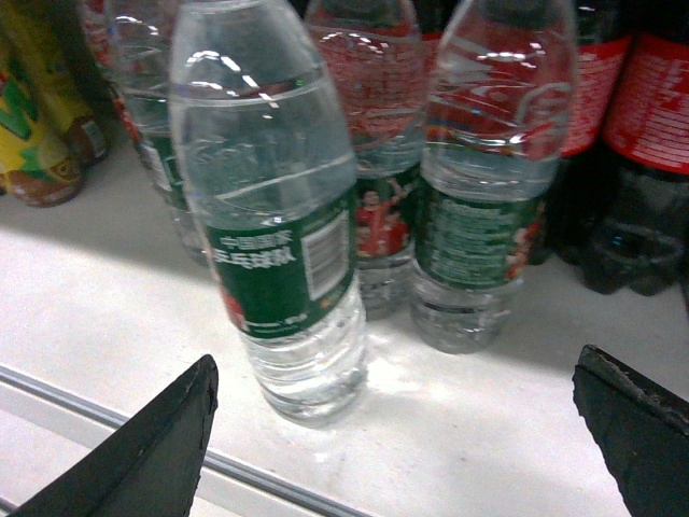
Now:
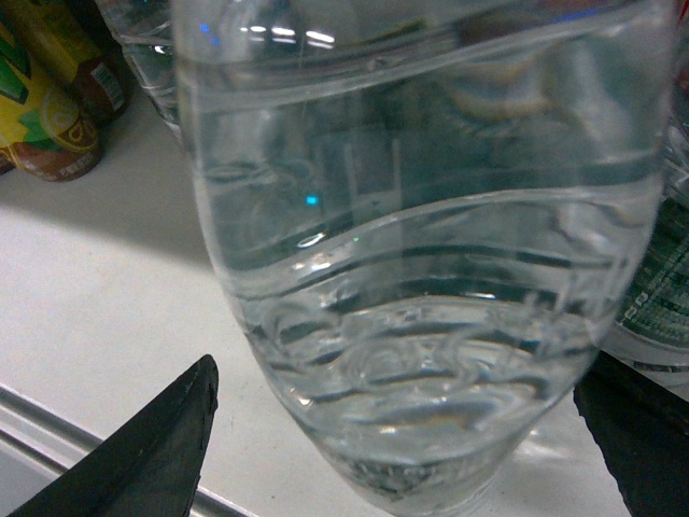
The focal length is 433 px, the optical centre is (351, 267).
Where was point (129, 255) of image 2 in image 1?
[97, 262]
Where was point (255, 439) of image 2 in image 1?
hidden
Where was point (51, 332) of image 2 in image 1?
[22, 315]
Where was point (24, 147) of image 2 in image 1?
[18, 174]
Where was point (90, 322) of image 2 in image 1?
[58, 309]
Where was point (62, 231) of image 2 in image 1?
[40, 243]
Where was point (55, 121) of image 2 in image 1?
[48, 157]
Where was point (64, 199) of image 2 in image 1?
[43, 221]
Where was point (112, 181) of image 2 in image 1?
[88, 209]
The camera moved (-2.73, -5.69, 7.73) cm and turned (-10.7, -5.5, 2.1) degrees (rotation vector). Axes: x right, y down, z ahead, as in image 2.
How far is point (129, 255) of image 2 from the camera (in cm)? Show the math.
Same point in image 1: (97, 262)
Lens distortion: small
Corrected for the turn = (97, 262) rotated by (10.7, 5.5, -2.1) degrees = (145, 191)
Disparity in y = 191 − 255 = -64 px
Pixels from centre = 191 − 267 = -76 px
Depth = (focal length × move down − pixels from centre × move ahead) ÷ disparity = (433 × (-5.69) − (-76) × 7.73) ÷ (-64) = (-2463.77 − (-587.48)) ÷ (-64) = -1876.29 ÷ (-64) = 29.3 cm
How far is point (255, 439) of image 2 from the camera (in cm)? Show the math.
Same point in image 1: hidden, so can't triangulate
Depth by eye ≈ 20.4 cm
